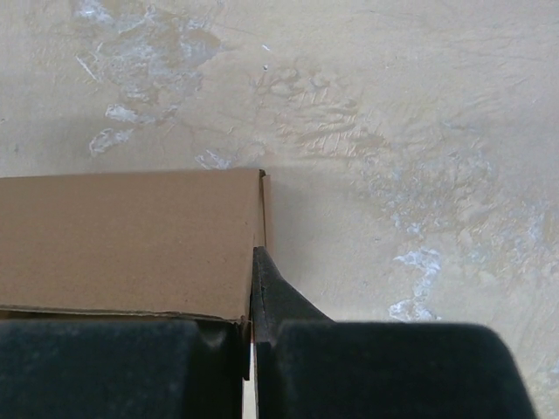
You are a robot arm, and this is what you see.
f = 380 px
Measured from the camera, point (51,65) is 0.248 metres away.
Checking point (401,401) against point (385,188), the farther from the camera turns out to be point (385,188).
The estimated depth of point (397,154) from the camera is 0.265 metres.
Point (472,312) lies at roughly 0.275 metres from the camera.
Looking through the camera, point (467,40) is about 0.263 metres away.
